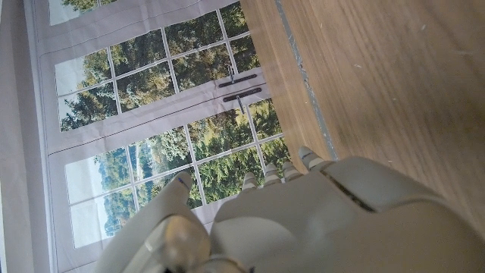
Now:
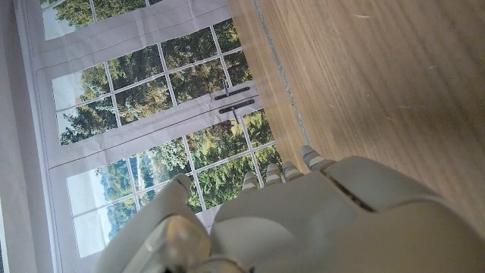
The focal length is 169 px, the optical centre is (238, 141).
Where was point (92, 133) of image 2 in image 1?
[92, 119]
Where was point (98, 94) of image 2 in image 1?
[99, 80]
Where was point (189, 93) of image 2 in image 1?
[192, 80]
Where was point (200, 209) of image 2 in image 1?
[200, 203]
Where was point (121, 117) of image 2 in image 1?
[122, 104]
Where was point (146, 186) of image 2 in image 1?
[145, 176]
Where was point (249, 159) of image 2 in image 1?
[254, 152]
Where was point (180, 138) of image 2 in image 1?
[182, 127]
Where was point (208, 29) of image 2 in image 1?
[213, 13]
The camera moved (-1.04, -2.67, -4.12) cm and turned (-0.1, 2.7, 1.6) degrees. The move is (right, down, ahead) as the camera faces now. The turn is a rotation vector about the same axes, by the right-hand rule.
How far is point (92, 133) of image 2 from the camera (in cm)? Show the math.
In image 1: (92, 119)
Lens distortion: small
With the camera's turn undone = (92, 119) rotated by (0.1, -2.7, -1.6) degrees = (77, 122)
Shift in x = 77 - 92 = -15 px
Pixels from centre = 77 - 238 = -161 px
Depth = (focal length * move right - pixels from centre * move ahead) / shift = (169 * (-1.04) - (-161) * (-4.12)) / (-15) = (-175.76 - 663.32) / (-15) = -839.08 / (-15) = 55.9 cm
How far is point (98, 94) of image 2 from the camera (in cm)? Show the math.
In image 1: (99, 80)
Lens distortion: small, but non-square pixels can throw off triangulation
Depth ≈ 58.7 cm
